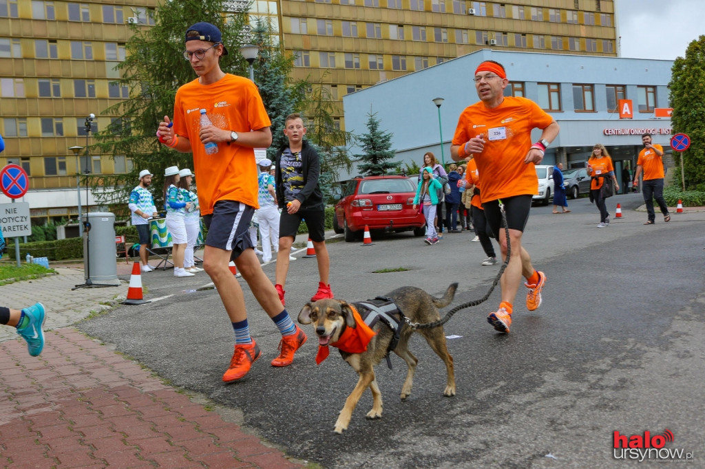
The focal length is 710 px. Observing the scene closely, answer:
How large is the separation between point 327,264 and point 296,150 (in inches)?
52.2

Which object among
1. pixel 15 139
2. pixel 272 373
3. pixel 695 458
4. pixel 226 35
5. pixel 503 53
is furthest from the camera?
pixel 15 139

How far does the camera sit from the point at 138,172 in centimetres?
3297

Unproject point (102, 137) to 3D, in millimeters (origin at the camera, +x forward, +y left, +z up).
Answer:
(35094, 12310, 4805)

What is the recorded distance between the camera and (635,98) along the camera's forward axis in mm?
52625

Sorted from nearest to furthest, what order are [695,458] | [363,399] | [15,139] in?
[695,458], [363,399], [15,139]

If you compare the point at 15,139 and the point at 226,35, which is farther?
the point at 15,139

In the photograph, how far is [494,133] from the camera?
593 centimetres

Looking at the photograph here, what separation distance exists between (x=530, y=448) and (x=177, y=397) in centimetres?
241

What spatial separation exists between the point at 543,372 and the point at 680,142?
69.8 ft

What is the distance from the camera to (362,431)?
149 inches

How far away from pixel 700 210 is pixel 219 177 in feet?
65.0

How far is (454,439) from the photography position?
140 inches

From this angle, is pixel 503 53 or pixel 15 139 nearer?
pixel 503 53

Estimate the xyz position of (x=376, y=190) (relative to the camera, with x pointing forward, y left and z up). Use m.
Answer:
(19.78, -0.66, 1.22)

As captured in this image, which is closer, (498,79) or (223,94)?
(223,94)

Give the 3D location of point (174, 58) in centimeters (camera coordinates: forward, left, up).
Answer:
(3259, 815, 809)

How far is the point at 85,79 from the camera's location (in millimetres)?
60281

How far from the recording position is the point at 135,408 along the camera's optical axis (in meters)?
4.46

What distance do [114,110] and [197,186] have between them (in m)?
34.8

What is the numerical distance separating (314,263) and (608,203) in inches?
744

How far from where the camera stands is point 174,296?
10312 millimetres

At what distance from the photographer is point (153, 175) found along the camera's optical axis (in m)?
31.9
